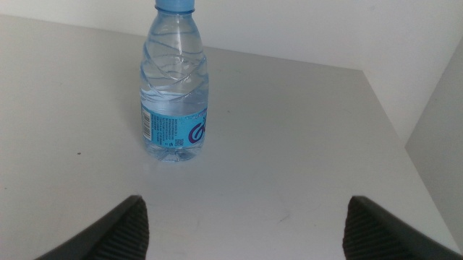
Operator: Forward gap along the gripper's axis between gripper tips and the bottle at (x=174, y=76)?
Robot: 19.1cm
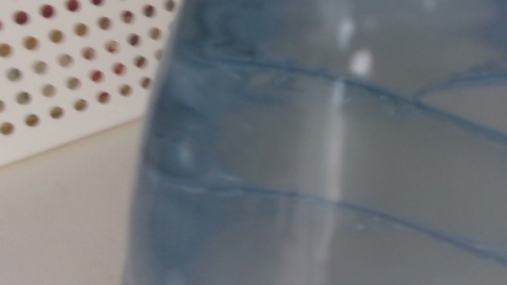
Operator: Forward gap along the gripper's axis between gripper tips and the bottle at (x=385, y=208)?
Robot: 12.0cm
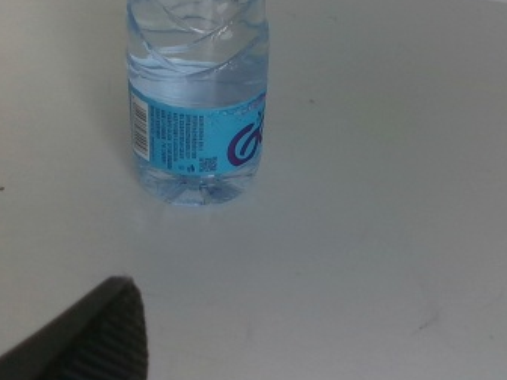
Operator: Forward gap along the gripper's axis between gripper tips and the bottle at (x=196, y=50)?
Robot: 19.1cm
